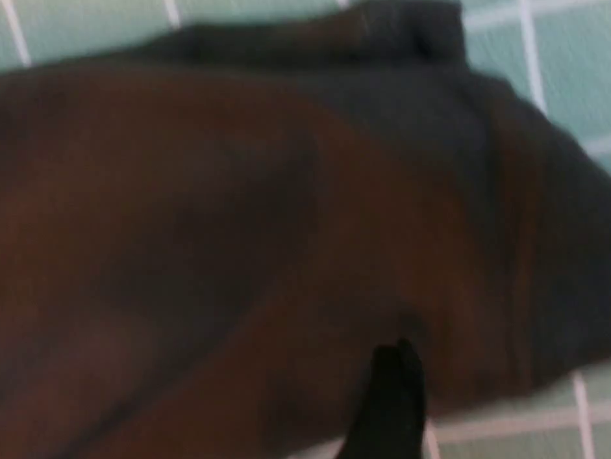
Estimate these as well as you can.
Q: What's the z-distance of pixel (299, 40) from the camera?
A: I'd estimate 6.1 in.
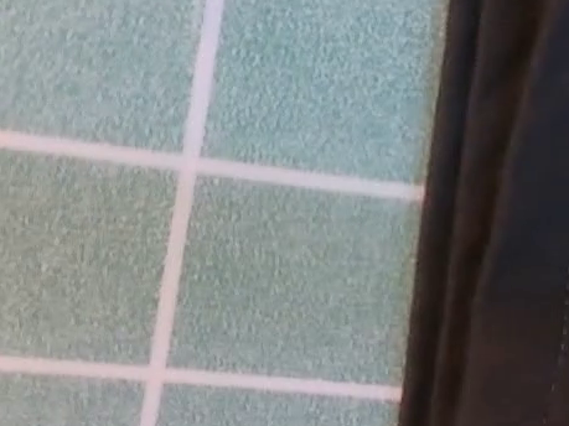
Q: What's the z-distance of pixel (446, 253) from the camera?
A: I'd estimate 7.4 in.
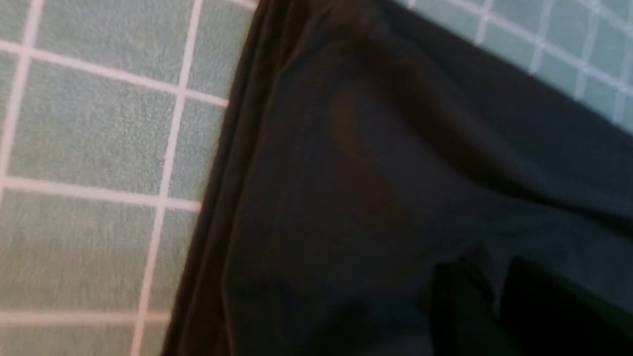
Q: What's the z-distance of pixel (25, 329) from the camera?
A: I'd estimate 5.7 in.
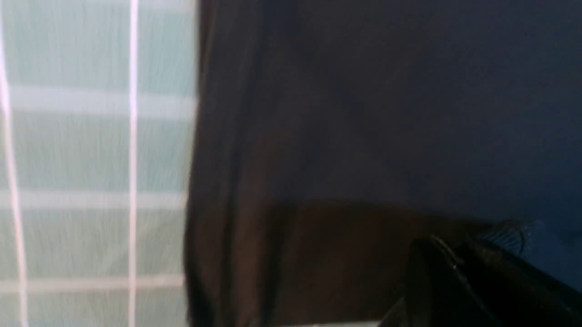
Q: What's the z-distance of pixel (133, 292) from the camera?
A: I'd estimate 8.2 in.
